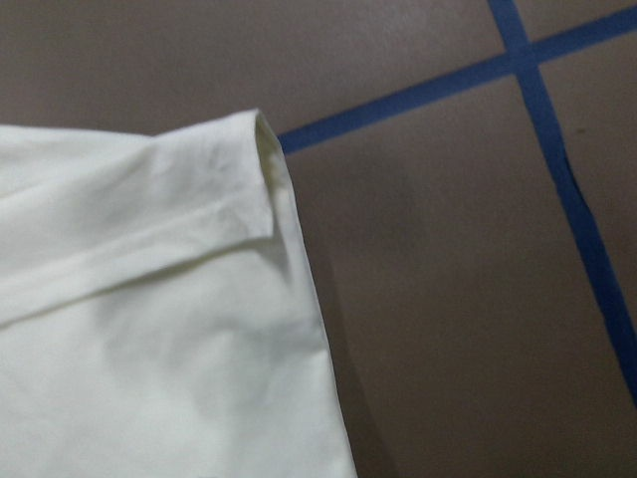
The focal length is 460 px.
camera-to-pixel [548, 122] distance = 195 mm
pixel [372, 19] camera distance = 210 mm
